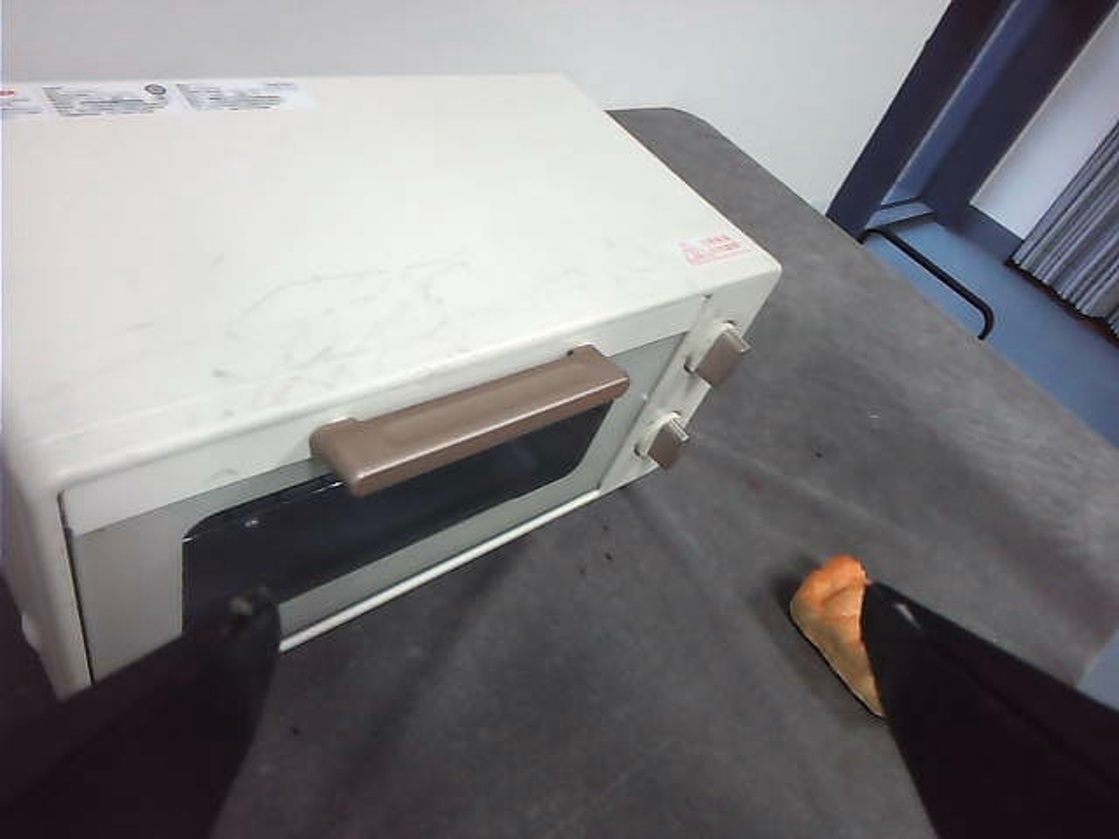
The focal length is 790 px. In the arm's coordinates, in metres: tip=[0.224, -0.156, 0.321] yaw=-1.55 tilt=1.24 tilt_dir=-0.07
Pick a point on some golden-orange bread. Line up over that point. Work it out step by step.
Golden-orange bread: at (834, 619)
Where the gripper would land: below the image
Offset right in the image ≈ 0.245 m
Offset up in the image ≈ 0.230 m
Image right, in the arm's axes = (cos(yaw), sin(yaw)) = (cos(-1.55), sin(-1.55)) = (0.021, -1.000)
Image up, in the arm's axes = (-sin(yaw), cos(yaw)) = (1.000, 0.021)
Move = offset right × image right + offset up × image up = 0.245 × (0.021, -1.000) + 0.230 × (1.000, 0.021) = (0.235, -0.240) m
New position = tip + move = (0.224, -0.156) + (0.235, -0.240) = (0.459, -0.396) m
Distance to move = √(0.235² + (-0.240)²) = 0.336 m
Lined up to begin with (within 0.02 m)? 0.336 ≥ 0.02, so no
